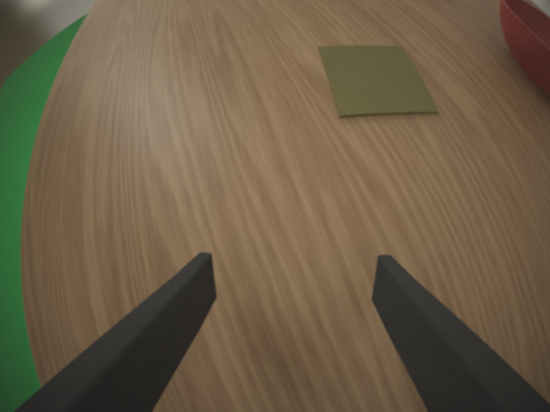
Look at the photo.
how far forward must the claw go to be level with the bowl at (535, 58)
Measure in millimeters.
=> 64 mm
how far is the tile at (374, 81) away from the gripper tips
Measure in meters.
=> 0.139 m
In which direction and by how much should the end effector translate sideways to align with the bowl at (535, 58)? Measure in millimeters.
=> Right 221 mm
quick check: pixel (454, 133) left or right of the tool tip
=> Right
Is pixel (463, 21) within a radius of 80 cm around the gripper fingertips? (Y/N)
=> Y
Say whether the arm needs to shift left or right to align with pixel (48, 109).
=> Left
